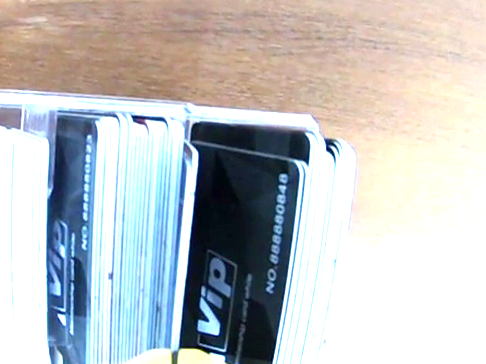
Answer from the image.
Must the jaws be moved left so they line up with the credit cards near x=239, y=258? no
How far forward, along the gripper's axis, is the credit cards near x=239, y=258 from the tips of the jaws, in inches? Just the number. 0.9
